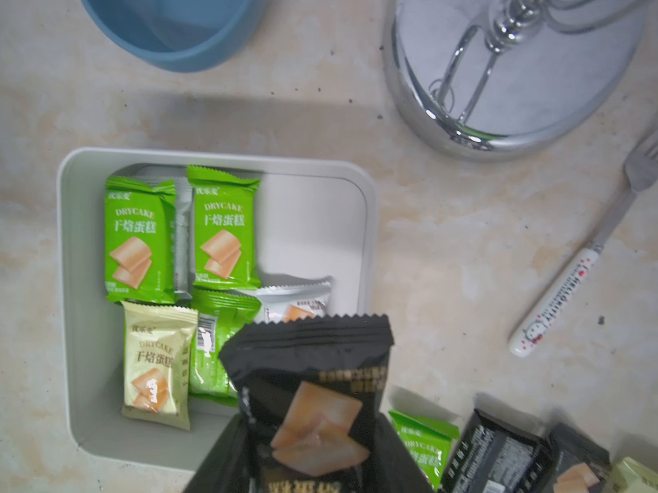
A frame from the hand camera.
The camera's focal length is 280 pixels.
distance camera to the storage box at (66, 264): 16 cm
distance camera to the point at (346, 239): 21 cm
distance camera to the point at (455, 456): 22 cm
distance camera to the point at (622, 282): 21 cm
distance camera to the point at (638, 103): 20 cm
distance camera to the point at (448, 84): 18 cm
